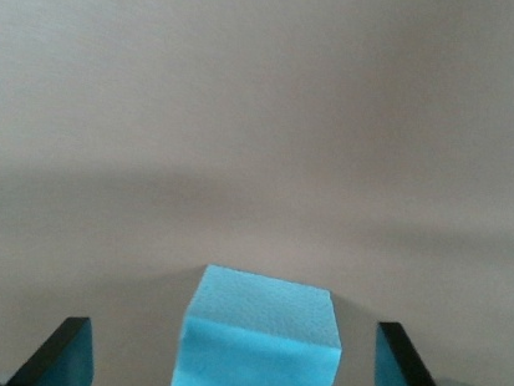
Operator: Guess how far the light blue block seen at (259, 350) is from the lens. In centimetres, please.
Robot: 17
